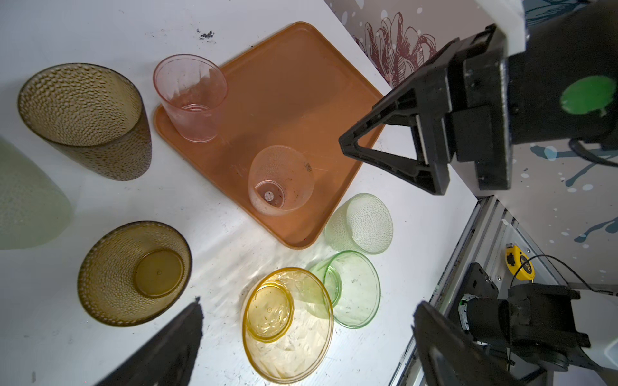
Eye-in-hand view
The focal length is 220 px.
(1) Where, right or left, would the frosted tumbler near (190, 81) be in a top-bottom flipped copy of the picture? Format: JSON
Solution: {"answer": "left"}
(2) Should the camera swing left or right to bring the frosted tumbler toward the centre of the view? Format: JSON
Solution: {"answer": "left"}
